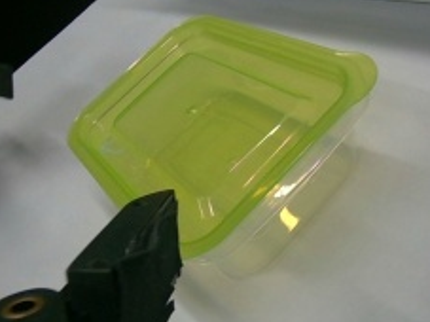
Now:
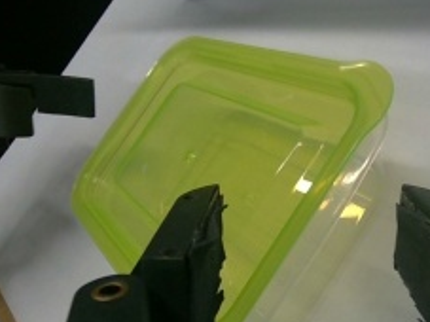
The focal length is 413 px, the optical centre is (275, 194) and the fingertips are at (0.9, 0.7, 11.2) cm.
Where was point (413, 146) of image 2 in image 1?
[381, 136]
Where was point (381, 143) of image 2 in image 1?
[358, 119]
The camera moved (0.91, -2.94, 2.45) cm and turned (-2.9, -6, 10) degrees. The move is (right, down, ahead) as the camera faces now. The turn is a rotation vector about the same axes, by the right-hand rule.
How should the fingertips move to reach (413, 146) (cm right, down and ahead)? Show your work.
Match in image 1: (381, 136)
Lens distortion: small
Without the rotation = (381, 136) rotated by (2.9, 6, -10) degrees = (415, 90)
Disparity in y = 90 - 146 = -56 px
Pixels from centre = 90 - 194 = -104 px
Depth = (focal length * move down - pixels from centre * move ahead) / disparity = (413 * (-2.94) - (-104) * 2.45) / (-56) = (-1214.22 - (-254.8)) / (-56) = -959.42 / (-56) = 17.1 cm
Right of the camera = (x - centre x) * depth / focal length = (413 - 275) * 17.1 / 413 = 5.7 cm
Down from the camera = (y - centre y) * depth / focal length = (146 - 194) * 17.1 / 413 = -2.0 cm
Offset = (right, down, depth) - fingertips = (5.7, -2.0, 17.1) - (0.9, 0.7, 11.2) = (4.8, -2.7, 5.9) cm
Is that point where the fingertips would close? no
